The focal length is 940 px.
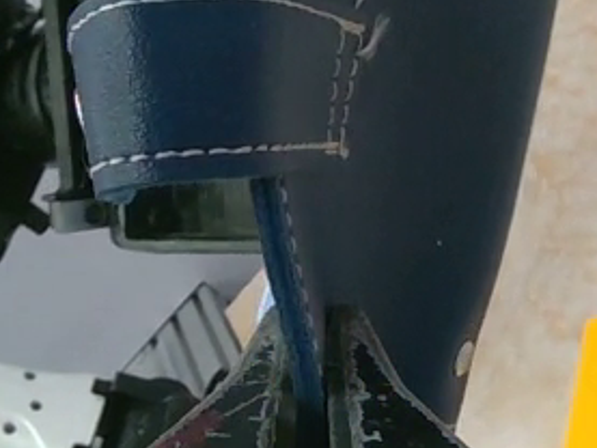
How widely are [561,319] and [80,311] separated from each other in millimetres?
481

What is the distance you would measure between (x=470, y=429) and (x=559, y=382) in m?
0.064

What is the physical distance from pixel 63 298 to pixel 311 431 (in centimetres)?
79.2

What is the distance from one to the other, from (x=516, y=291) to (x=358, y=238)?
0.485 m

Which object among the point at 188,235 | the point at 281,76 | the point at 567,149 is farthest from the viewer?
the point at 567,149

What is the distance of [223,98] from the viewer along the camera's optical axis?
0.343 feet

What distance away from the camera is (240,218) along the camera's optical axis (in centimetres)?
25.0

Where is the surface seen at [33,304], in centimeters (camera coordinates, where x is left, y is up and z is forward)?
(23.8, -7.2, 85.8)

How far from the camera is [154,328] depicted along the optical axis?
0.911 meters

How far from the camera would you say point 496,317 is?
0.597 m

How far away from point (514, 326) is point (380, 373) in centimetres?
48.9

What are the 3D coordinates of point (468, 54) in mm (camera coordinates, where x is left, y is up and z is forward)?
(-28, 27, 149)

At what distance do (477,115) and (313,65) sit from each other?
0.160ft

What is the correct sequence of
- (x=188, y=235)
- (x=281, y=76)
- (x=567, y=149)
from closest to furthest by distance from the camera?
(x=281, y=76) → (x=188, y=235) → (x=567, y=149)

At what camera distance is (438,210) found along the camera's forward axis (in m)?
0.149

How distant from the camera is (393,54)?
132 mm

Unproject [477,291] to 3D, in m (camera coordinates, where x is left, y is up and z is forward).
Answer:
(-0.032, -0.012, 0.163)

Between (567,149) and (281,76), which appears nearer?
(281,76)

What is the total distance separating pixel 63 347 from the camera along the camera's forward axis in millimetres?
886

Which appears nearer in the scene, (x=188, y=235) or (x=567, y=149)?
(x=188, y=235)

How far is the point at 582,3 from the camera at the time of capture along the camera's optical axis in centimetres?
72.5

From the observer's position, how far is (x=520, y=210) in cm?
63.8
